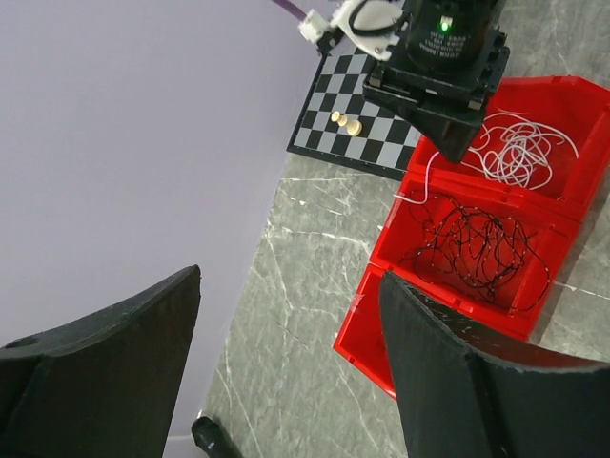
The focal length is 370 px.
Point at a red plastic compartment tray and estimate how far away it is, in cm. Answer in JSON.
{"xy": [511, 315], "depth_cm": 36.4}
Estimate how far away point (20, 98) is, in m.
0.489
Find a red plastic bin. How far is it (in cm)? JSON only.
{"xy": [568, 104], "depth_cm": 36.8}
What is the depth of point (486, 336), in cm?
8.2
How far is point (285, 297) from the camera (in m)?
0.677
